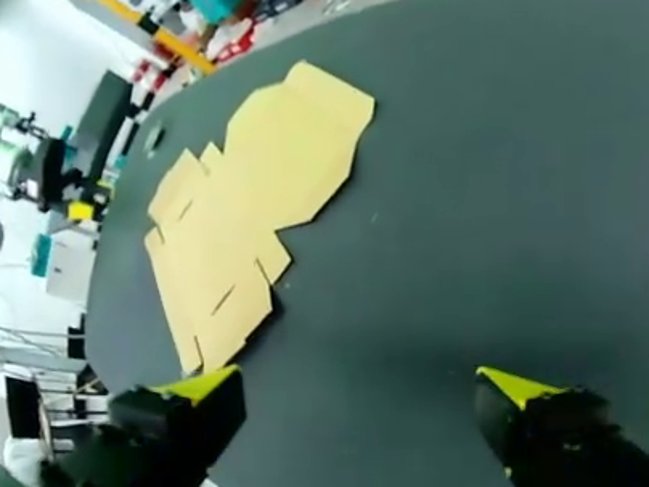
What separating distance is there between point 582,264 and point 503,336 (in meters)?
0.081

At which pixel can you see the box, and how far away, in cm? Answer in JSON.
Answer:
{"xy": [243, 209], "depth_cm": 41.5}

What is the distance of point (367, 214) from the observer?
31.1cm

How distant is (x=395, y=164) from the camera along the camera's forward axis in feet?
1.013

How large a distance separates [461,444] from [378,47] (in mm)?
437

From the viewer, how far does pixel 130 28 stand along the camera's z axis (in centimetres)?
247.1

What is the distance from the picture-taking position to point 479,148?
0.866 feet

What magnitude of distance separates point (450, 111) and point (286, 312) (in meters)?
0.256

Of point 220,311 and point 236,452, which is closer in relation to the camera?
point 236,452

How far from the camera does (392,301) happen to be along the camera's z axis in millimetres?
274

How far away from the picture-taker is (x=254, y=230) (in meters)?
0.391

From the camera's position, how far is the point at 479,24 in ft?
0.974

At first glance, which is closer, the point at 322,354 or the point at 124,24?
the point at 322,354

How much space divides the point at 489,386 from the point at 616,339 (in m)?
0.177

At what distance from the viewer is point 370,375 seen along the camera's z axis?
266 millimetres

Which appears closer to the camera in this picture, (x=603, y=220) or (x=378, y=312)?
(x=603, y=220)

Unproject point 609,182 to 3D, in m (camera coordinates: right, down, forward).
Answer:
(0.222, -0.049, 0.191)

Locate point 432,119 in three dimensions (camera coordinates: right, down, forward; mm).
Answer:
(103, -121, 299)
